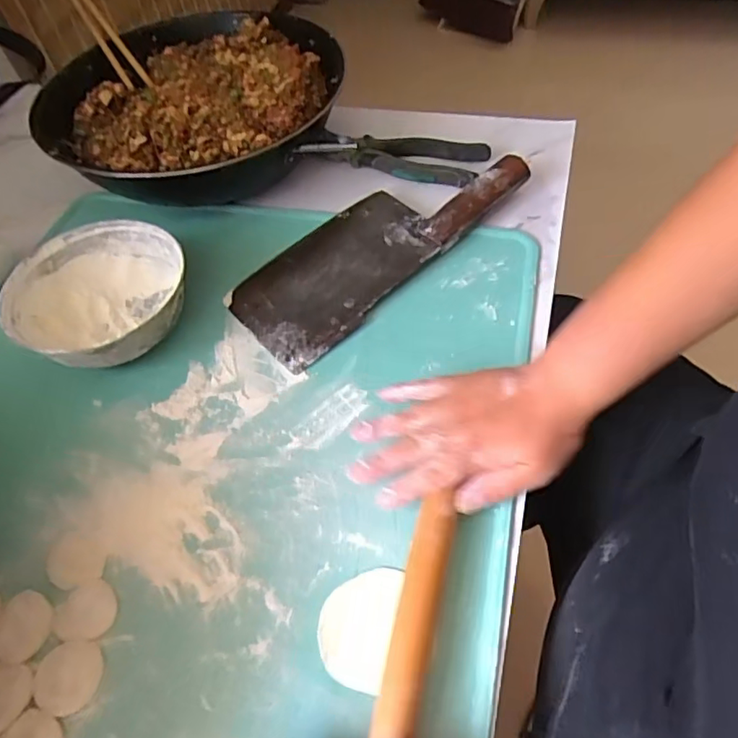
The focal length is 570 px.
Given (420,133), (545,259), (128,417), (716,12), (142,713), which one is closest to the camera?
(142,713)

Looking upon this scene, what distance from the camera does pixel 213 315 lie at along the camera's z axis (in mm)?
508

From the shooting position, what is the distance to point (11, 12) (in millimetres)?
1137

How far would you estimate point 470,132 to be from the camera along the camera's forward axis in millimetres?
615

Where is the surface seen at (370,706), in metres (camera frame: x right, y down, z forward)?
(0.001, 0.190, 0.325)

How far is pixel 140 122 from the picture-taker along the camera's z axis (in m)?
0.548

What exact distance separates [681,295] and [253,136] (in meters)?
0.400

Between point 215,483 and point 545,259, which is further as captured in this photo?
point 545,259

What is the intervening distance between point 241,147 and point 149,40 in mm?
247

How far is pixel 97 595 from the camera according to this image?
0.374m

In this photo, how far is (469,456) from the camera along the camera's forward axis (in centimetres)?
36.4

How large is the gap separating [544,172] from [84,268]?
44.7 centimetres

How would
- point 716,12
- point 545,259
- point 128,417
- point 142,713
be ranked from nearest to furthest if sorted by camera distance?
point 142,713 → point 128,417 → point 545,259 → point 716,12

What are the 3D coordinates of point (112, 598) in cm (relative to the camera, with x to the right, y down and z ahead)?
(-16.6, 14.9, 37.3)

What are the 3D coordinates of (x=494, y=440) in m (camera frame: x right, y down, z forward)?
(0.080, 0.046, 0.364)

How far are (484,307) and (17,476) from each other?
0.387 metres

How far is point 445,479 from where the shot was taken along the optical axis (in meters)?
0.365

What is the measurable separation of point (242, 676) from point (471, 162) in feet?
1.669

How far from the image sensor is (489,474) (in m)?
0.365

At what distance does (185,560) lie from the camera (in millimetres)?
383

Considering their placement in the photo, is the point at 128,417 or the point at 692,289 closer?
the point at 692,289

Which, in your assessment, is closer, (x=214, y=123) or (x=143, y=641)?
(x=143, y=641)

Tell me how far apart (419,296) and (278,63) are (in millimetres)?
300
